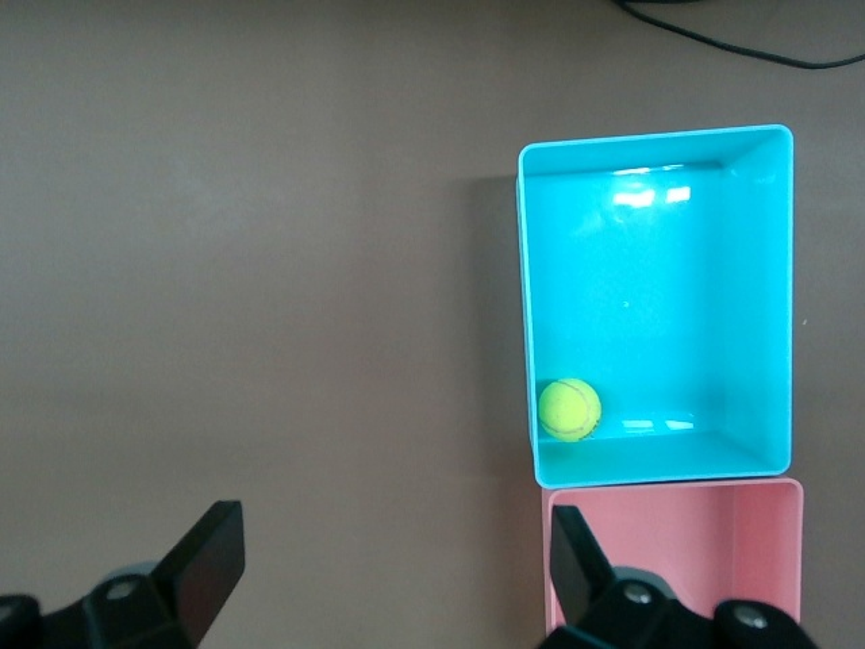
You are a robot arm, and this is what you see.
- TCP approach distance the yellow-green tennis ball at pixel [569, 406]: 0.36 m.
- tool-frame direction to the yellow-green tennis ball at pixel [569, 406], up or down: Down.
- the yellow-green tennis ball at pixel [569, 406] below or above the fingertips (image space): Above.
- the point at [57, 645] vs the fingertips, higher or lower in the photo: Lower.
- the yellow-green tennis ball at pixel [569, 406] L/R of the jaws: Right.
